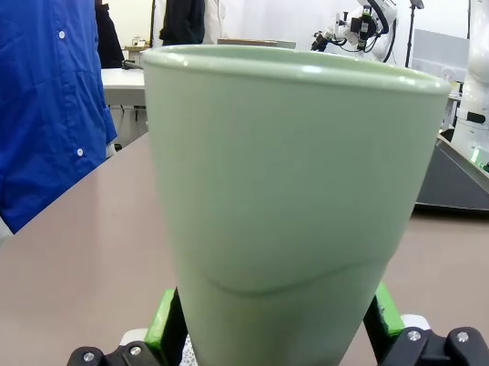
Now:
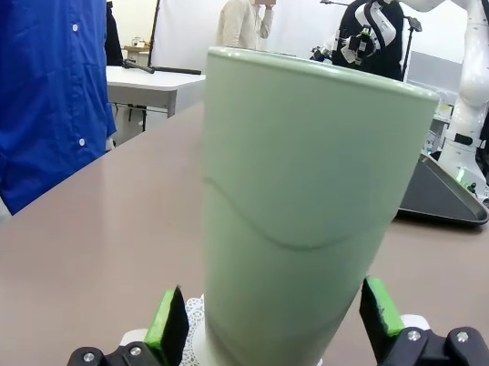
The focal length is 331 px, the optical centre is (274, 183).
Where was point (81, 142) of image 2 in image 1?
[79, 152]
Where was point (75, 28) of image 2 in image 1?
[61, 35]
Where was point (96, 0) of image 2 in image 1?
[82, 4]
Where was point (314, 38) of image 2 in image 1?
[315, 23]
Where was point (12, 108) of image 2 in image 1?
[3, 125]
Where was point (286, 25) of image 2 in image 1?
[285, 12]
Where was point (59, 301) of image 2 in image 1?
[48, 344]
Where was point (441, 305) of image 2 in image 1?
[468, 315]
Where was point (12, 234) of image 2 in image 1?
[1, 267]
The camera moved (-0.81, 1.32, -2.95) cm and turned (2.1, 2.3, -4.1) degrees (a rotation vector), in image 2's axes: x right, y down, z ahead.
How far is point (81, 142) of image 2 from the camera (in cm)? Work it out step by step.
In image 1: (79, 152)
Lens distortion: too large to triangulate
Depth ~ 53.1 cm
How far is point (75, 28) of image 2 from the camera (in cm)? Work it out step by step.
In image 1: (61, 35)
Lens distortion: too large to triangulate
Depth ~ 45.4 cm
